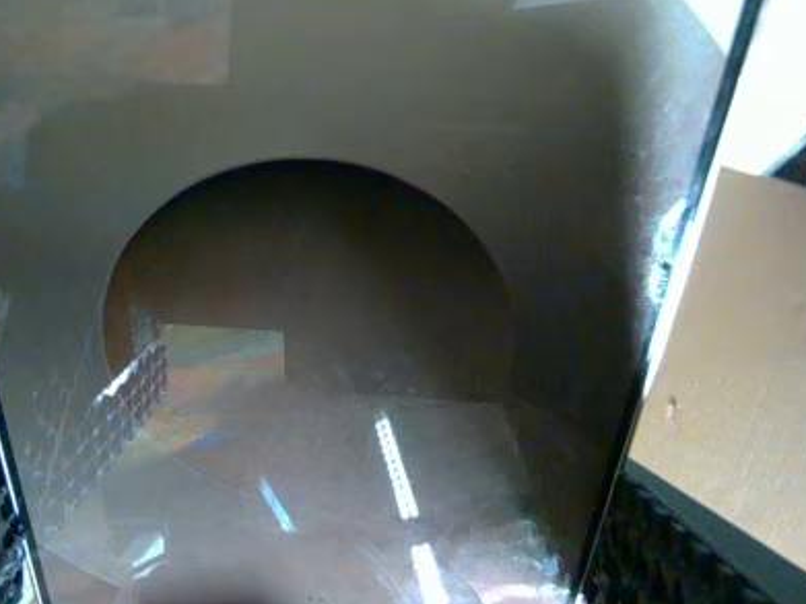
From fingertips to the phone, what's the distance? 5.6 cm
